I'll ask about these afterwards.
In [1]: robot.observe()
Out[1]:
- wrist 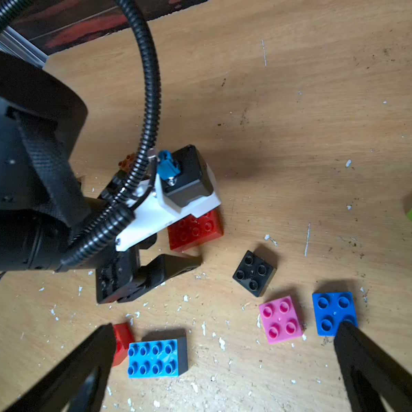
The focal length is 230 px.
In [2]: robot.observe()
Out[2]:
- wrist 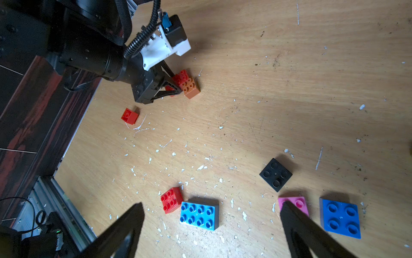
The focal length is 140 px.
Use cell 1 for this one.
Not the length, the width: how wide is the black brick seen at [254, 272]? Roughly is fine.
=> About 3 centimetres.
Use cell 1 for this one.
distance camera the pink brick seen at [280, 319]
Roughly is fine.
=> Close to 21 centimetres.
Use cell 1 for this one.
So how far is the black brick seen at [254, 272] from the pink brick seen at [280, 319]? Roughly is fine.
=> I'd say 4 centimetres.
